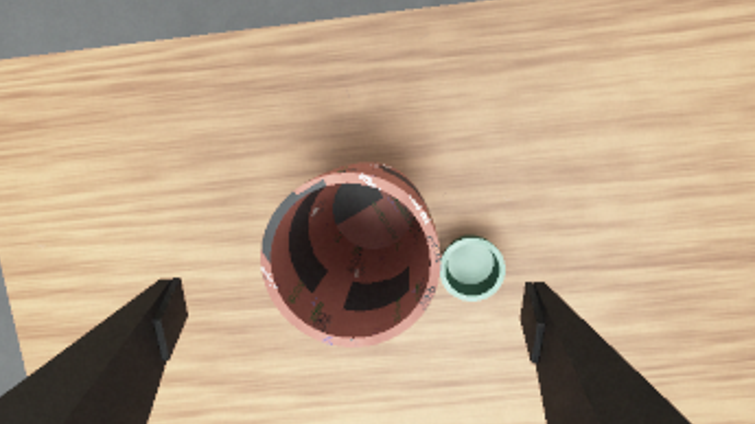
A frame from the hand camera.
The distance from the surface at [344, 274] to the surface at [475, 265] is 7 cm.
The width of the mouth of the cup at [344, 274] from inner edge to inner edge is 5 cm.
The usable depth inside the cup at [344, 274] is 9 cm.
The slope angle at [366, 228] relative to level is 0 degrees.
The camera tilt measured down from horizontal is 78 degrees.
